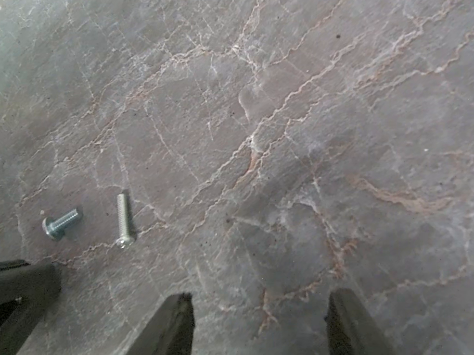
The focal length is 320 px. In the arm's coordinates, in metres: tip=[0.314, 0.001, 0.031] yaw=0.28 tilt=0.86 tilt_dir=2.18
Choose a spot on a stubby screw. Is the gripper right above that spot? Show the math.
Stubby screw: at (126, 238)
Where the gripper would land: (284, 308)
Offset right in the picture ≈ -0.073 m
Offset up in the picture ≈ 0.023 m
Picture right, in the arm's axes = (cos(yaw), sin(yaw)) = (cos(0.28), sin(0.28)) = (0.961, 0.276)
Picture up, in the arm's axes = (-sin(yaw), cos(yaw)) = (-0.276, 0.961)
Move = offset right × picture right + offset up × picture up = -0.073 × (0.961, 0.276) + 0.023 × (-0.276, 0.961) = (-0.077, 0.002) m
Goal = tip + move = (0.314, 0.001) + (-0.077, 0.002) = (0.237, 0.003) m
Length of the move = √((-0.077)² + 0.002²) = 0.077 m
Lined up (within 0.02 m)? 0.077 ≥ 0.02, so no
